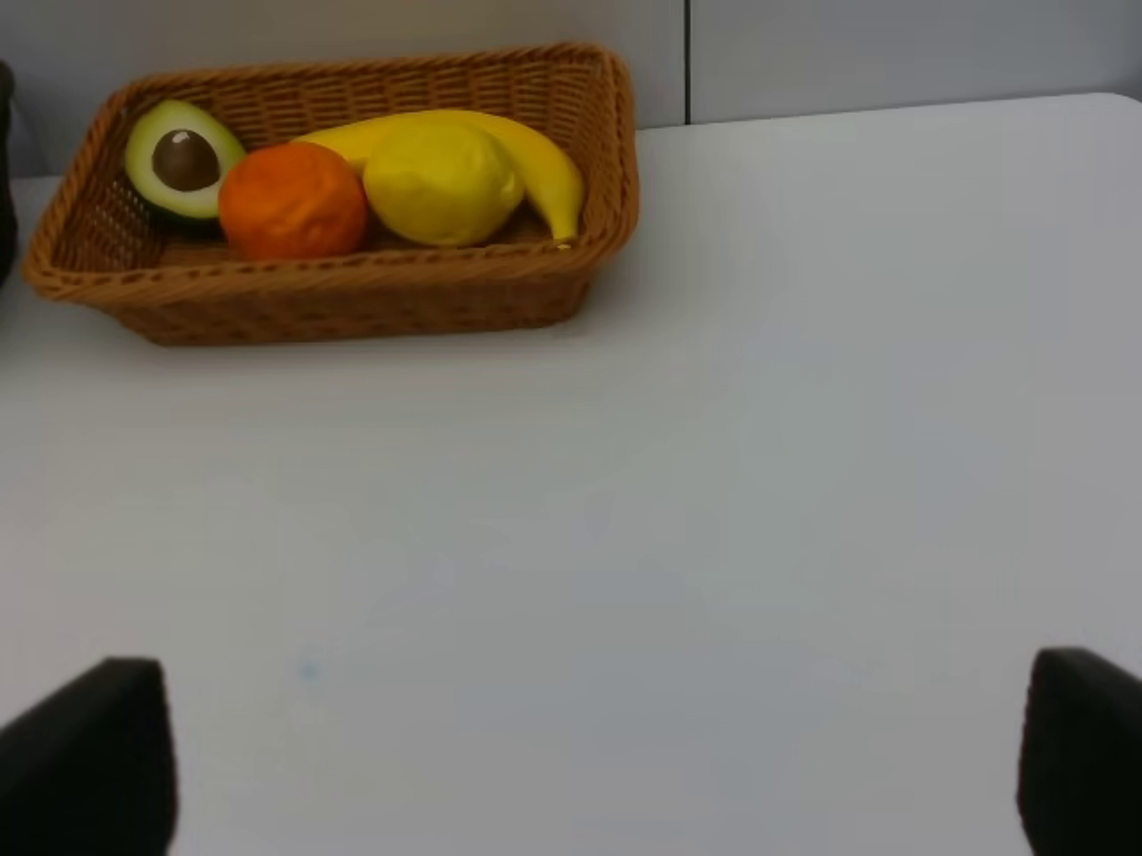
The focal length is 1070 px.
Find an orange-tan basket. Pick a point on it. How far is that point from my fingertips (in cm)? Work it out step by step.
Where the fingertips would meet: at (609, 711), depth ≈ 12.0 cm
Orange-tan basket: at (359, 305), depth ≈ 52.6 cm
Ahead = object depth - fingertip depth = 52.6 - 12.0 = 40.6 cm
Right of the fingertips ≈ -10.6 cm
Down from the fingertips ≈ -9.4 cm
Distance = √(ahead² + right² + down²) = √(40.6² + (-10.6)² + (-9.4)²) = 43.0 cm
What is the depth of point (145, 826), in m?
0.112
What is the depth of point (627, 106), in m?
0.570
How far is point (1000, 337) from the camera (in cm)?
52.2
